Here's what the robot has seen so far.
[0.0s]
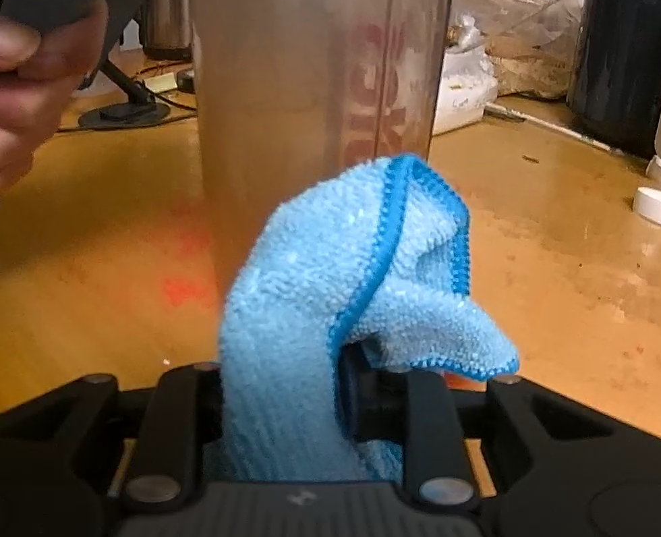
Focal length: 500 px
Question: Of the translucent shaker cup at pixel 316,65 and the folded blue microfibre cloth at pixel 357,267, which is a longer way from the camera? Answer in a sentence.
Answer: Out of the translucent shaker cup at pixel 316,65 and the folded blue microfibre cloth at pixel 357,267, the one further from the camera is the translucent shaker cup.

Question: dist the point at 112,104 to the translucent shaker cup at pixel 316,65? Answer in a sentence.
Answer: The vector from the point at 112,104 to the translucent shaker cup at pixel 316,65 has a length of 41.9 centimeters.

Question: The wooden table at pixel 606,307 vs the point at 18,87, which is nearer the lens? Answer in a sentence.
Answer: Of the two, the wooden table at pixel 606,307 and the point at 18,87, the one nearest the camera is the point at 18,87.

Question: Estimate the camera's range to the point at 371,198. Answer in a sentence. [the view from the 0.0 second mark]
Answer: The point at 371,198 lies at roughly 10.8 centimeters from the camera.

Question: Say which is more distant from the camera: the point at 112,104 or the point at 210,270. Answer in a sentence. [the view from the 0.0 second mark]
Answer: Comparing how far the point at 112,104 and the point at 210,270 are from the camera, the farther is the point at 112,104.

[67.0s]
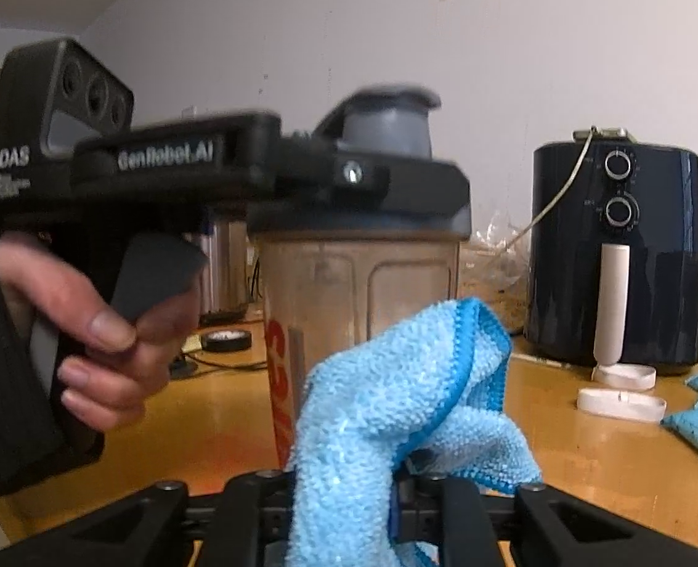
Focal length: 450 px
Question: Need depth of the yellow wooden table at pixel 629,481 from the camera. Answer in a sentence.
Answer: In this image, the depth of the yellow wooden table at pixel 629,481 is roughly 24.9 centimeters.

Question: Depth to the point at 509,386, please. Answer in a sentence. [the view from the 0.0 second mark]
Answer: Looking through the camera, the point at 509,386 is about 8.9 centimeters away.

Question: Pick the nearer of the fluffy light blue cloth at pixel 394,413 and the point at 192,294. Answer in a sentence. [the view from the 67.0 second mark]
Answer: Looking at the fluffy light blue cloth at pixel 394,413 and the point at 192,294, the camera sits closer to the fluffy light blue cloth at pixel 394,413.

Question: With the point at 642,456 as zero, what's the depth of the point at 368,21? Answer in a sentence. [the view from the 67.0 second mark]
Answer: Along the optical axis, the point at 368,21 is offset behind the point at 642,456 by 87.2 centimeters.

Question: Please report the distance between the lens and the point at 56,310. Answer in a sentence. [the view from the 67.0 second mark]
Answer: Seen from the camera, the point at 56,310 lies at a depth of 15.3 centimeters.

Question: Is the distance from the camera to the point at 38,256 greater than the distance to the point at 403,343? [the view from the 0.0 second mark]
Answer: yep

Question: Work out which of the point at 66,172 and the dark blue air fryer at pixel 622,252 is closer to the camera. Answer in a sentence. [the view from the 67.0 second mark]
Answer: Checking the point at 66,172 against the dark blue air fryer at pixel 622,252, the one with less depth is the point at 66,172.

